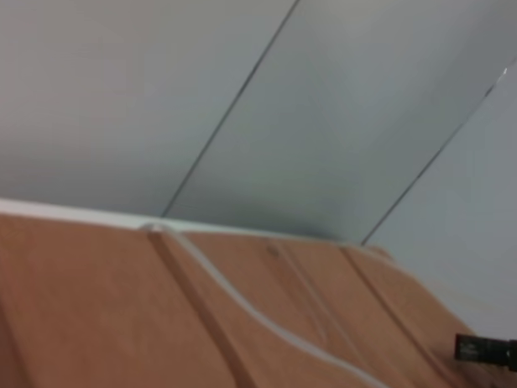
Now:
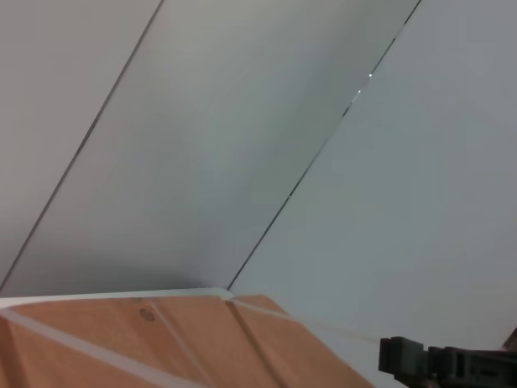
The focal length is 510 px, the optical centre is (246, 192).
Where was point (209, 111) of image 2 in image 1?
[362, 62]
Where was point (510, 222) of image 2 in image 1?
out of view
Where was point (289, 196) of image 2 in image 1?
[435, 157]
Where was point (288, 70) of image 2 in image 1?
[448, 21]
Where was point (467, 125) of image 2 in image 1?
out of view
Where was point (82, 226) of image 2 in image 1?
[234, 169]
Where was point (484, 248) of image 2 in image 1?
out of view
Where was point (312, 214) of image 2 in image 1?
[459, 177]
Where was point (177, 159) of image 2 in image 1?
[325, 111]
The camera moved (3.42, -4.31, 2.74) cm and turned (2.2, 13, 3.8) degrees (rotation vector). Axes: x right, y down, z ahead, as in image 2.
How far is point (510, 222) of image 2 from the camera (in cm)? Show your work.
Match in image 1: out of view, so can't triangulate
Estimated depth ≈ 69.7 cm
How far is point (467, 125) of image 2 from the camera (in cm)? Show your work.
Match in image 1: out of view, so can't triangulate
Estimated depth ≈ 73.1 cm
